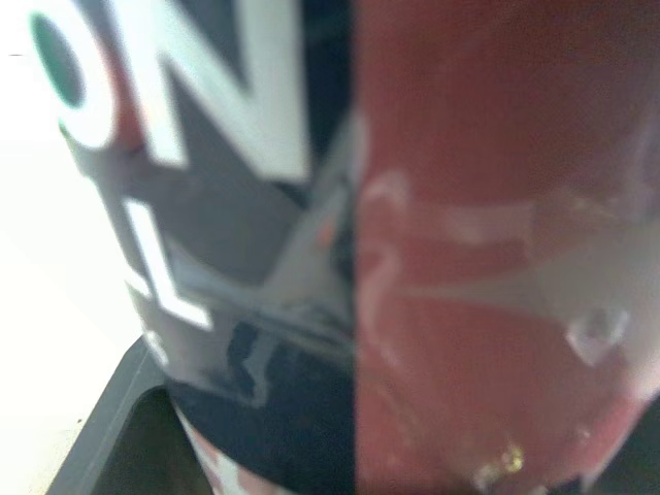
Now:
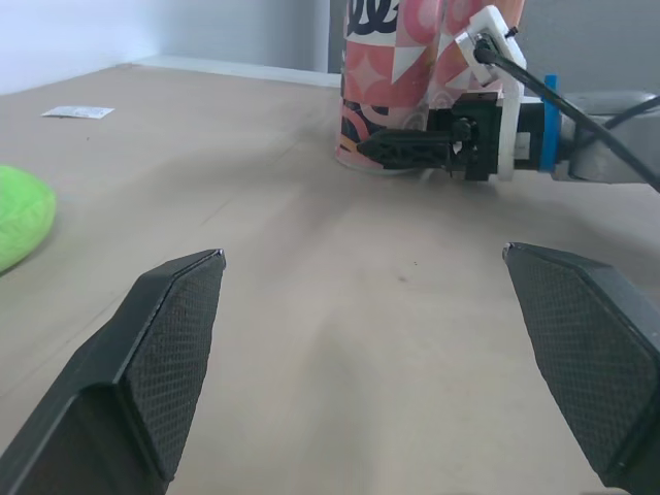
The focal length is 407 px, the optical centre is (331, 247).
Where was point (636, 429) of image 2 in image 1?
on the gripper
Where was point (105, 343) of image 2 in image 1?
on the gripper
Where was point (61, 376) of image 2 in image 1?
on the gripper
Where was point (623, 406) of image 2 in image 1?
on the gripper
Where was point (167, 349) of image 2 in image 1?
on the gripper
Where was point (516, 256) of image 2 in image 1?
on the gripper
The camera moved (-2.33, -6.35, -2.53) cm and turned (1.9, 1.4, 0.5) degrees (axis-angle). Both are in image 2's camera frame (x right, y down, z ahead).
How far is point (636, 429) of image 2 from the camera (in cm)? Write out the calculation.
Match in image 1: it moves with the camera, so can't triangulate
Estimated depth ≈ 5.9 cm
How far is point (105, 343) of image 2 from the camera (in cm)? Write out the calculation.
Match in image 1: it moves with the camera, so can't triangulate
Estimated depth ≈ 6.0 cm
